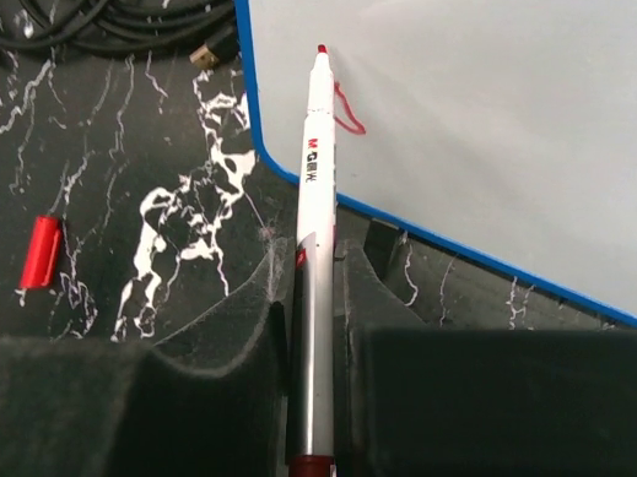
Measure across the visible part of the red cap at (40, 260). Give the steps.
Physical span ~ 4.1 cm
Opposite edges: (33, 289), (51, 217)
Apparent span = sqrt((51 - 33)**2 + (289 - 217)**2) = 74 px
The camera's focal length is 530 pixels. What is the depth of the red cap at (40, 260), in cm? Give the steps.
Depth = focal length * physical span / apparent span = 530 * 4.1 / 74 = 29.4 cm
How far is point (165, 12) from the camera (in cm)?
30.7
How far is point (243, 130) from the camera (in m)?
0.293
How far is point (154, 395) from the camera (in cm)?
3.4
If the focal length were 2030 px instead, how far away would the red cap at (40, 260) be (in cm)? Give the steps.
Depth = focal length * physical span / apparent span = 2030 * 4.1 / 74 = 112.5 cm
